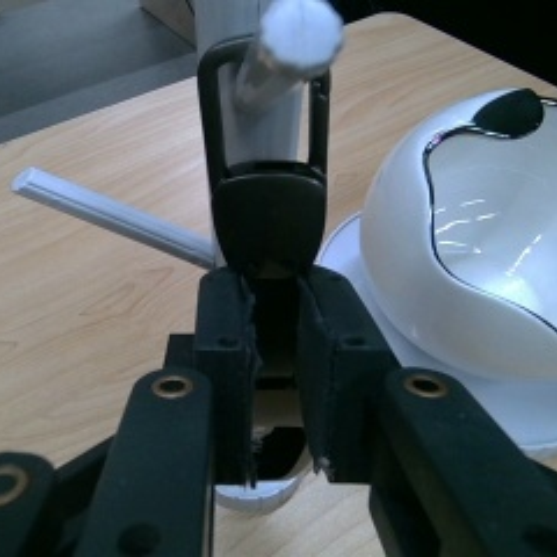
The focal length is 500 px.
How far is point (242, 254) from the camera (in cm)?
11.4
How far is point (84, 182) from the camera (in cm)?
36.2
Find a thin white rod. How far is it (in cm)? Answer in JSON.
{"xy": [110, 214], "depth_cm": 11.7}
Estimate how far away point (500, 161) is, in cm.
25.7
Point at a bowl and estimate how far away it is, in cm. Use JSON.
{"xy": [539, 233], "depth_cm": 26.7}
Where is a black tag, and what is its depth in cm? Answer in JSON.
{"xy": [268, 214], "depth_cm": 10.6}
